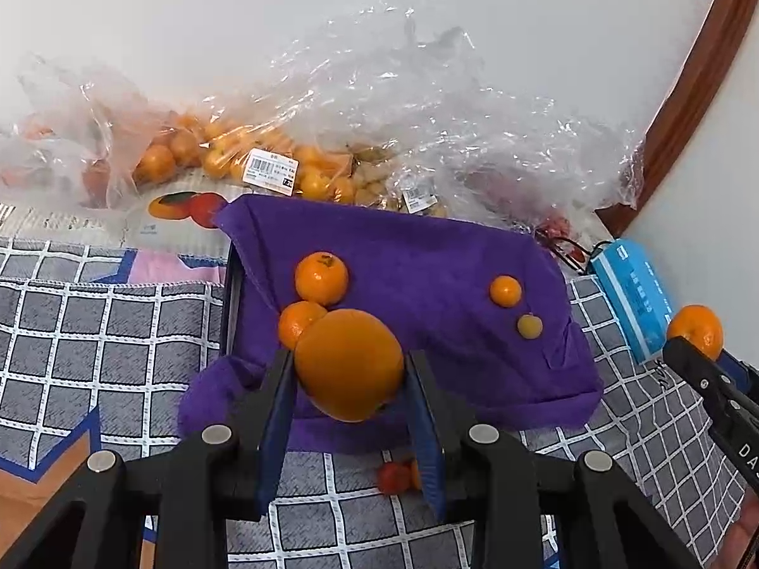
What's the grasp width for the large orange near [349, 360] in cm?
3.2 cm

What distance separates the purple towel near [423, 275] from the large orange near [349, 360] in cm?
27.1 cm

The large orange near [349, 360] — depth in cm?
11.1 cm

